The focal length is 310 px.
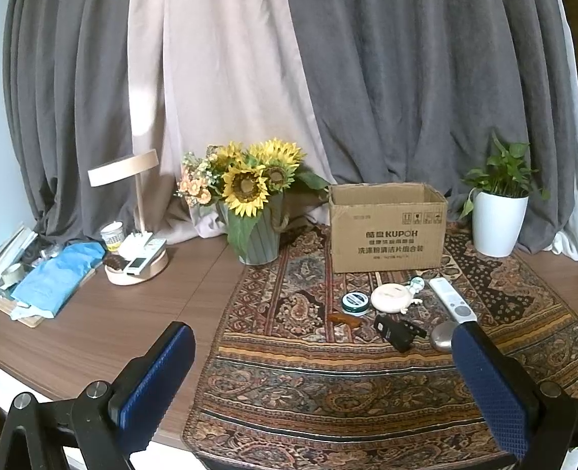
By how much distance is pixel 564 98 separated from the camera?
43.1cm

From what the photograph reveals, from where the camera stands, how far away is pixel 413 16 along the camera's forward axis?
21.49 inches

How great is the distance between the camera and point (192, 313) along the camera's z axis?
55.4cm

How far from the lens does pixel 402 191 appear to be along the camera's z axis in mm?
679

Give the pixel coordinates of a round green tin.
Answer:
[356, 303]

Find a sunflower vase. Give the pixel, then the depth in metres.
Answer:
[253,215], 0.568 metres

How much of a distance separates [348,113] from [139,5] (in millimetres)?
634

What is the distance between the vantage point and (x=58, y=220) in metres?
0.86

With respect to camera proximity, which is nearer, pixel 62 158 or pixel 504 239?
pixel 504 239

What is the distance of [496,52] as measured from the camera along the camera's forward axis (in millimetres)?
486

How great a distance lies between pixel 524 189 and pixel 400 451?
0.59 metres

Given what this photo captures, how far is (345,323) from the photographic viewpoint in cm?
48.7

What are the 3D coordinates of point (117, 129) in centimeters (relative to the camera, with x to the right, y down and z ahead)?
(-49.6, -29.6, 75.7)

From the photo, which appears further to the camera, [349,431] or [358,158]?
[358,158]

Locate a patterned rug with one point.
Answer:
(357, 378)

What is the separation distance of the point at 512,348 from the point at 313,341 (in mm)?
316

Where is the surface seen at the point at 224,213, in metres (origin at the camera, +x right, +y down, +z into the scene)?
(-0.133, -0.044, 0.630)

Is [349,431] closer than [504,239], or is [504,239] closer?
[349,431]

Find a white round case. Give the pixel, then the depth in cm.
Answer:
(390, 298), 48.5 cm

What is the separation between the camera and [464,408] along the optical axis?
29.8 centimetres

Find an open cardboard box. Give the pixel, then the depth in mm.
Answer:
(386, 228), 572 mm

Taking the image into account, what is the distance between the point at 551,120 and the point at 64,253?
1.31 meters

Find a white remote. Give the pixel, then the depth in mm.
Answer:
(451, 299), 485 mm
